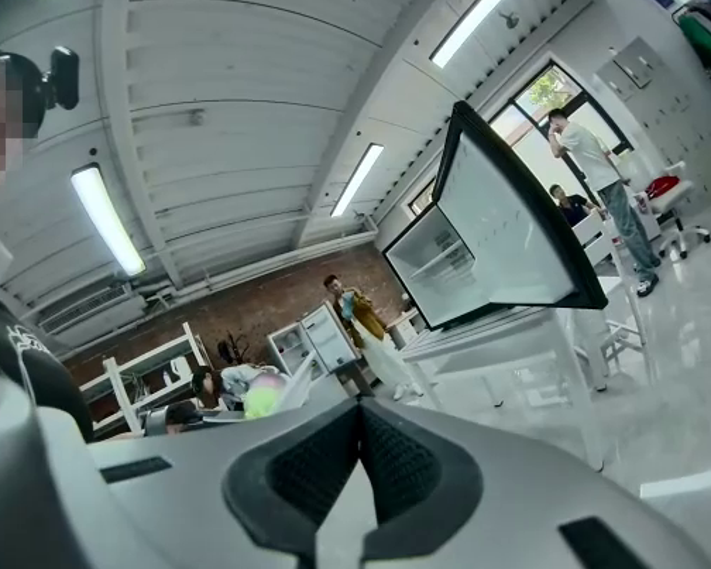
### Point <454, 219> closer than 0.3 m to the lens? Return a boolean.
false

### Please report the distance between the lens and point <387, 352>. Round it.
Around 2.3 m.

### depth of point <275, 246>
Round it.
About 3.6 m.

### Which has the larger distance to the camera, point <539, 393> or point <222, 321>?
That would be point <222, 321>.

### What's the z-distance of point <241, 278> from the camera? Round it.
2.9 m, roughly.

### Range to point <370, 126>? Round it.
2.2 m from the camera.

